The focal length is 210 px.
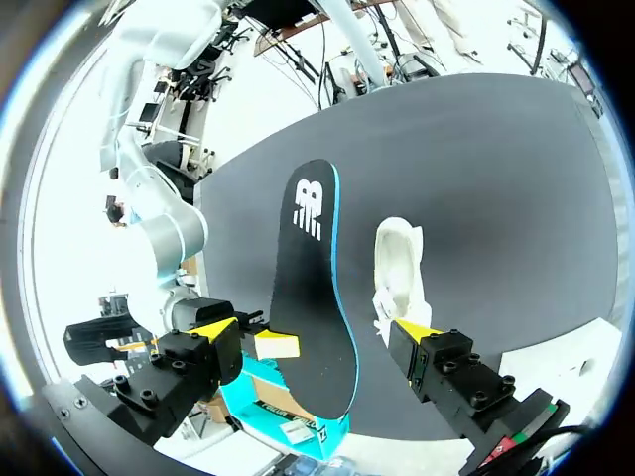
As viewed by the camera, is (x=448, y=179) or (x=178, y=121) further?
(x=178, y=121)

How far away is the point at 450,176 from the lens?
35.0 cm

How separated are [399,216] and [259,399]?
0.833 metres

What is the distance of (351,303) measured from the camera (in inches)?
18.45

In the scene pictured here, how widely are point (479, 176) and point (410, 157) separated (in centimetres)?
16.0

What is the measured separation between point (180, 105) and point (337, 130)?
13.214 ft

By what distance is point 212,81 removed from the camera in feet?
7.110

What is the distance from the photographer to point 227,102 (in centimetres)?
211.7

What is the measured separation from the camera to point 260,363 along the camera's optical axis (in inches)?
19.61

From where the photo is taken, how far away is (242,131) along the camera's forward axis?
74.00 inches

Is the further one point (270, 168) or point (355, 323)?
point (270, 168)

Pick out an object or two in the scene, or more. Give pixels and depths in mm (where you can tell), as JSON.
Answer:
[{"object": "shoe", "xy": [397, 269], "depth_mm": 373}, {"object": "insole", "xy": [313, 288]}]

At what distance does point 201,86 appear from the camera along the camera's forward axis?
2113 mm

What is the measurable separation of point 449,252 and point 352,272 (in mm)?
219

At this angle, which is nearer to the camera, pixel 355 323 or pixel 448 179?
pixel 448 179

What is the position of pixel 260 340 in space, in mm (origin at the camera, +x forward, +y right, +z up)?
(172, -50, -89)

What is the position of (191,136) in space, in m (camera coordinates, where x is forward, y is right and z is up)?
(2.588, -1.964, 1.696)

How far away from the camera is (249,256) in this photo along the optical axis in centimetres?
64.6
